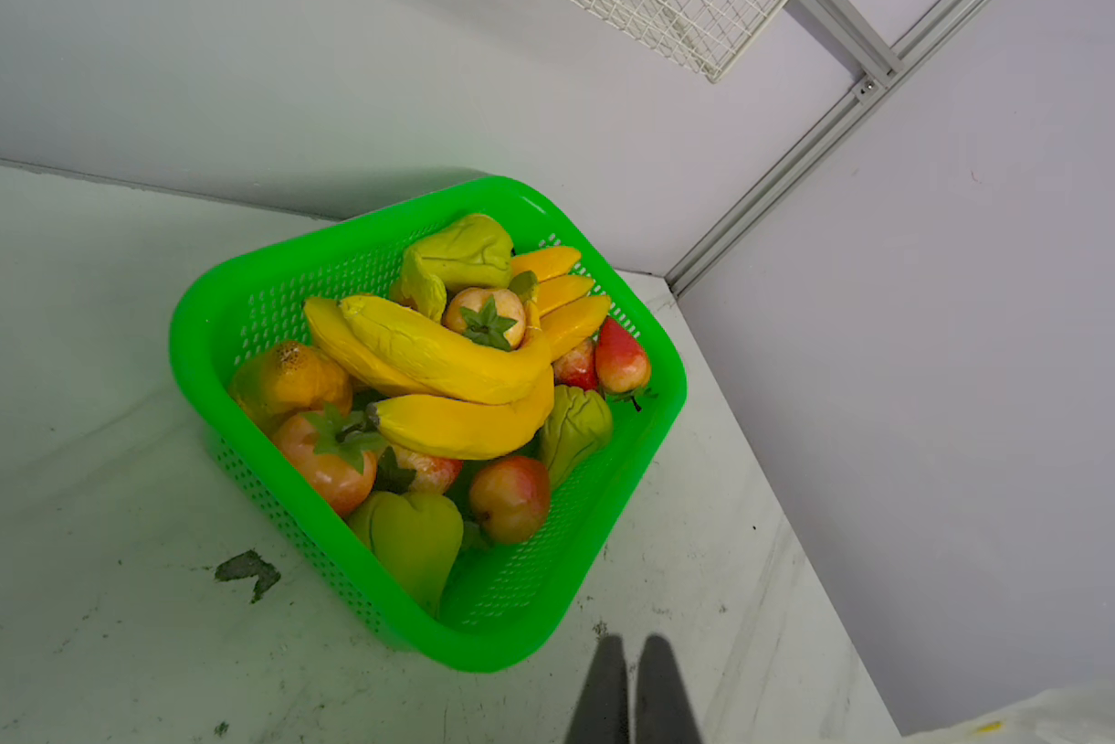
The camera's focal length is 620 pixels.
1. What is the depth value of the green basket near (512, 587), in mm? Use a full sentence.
Looking through the camera, the green basket near (512, 587) is about 399 millimetres away.
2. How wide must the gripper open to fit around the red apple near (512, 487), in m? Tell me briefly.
The red apple near (512, 487) is roughly 0.057 metres across.
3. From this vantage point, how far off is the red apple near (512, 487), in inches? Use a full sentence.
The camera is separated from the red apple near (512, 487) by 17.3 inches.
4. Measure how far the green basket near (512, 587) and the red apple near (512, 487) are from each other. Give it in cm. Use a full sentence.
The real-world distance between the green basket near (512, 587) and the red apple near (512, 487) is approximately 6.5 centimetres.
